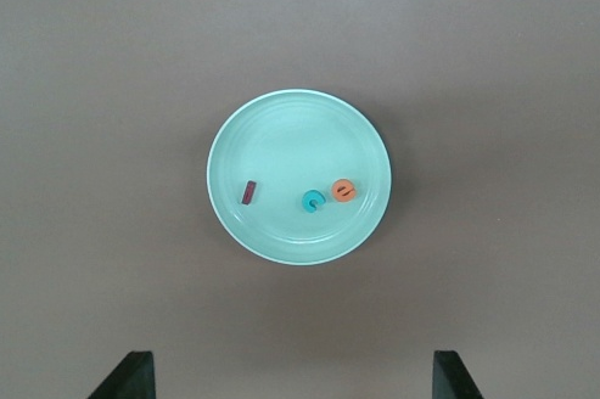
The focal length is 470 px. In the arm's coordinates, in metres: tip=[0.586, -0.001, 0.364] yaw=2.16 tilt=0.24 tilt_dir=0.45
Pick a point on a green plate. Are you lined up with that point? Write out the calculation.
Green plate: at (292, 141)
Going straight down, the gripper lands at: (326, 131)
Offset right in the picture ≈ -0.036 m
Offset up in the picture ≈ -0.011 m
Picture right, in the arm's axes = (cos(yaw), sin(yaw)) = (cos(2.16), sin(2.16)) = (-0.556, 0.831)
Picture up, in the arm's axes = (-sin(yaw), cos(yaw)) = (-0.831, -0.556)
Move = offset right * picture right + offset up * picture up = -0.036 * (-0.556, 0.831) + (-0.011) * (-0.831, -0.556) = (0.029, -0.024) m
Target = tip + move = (0.586, -0.001) + (0.029, -0.024) = (0.615, -0.025) m
Length of the move = sqrt(0.029^2 + (-0.024)^2) = 0.038 m
Lined up (within 0.02 m)? 0.038 >= 0.02, so no
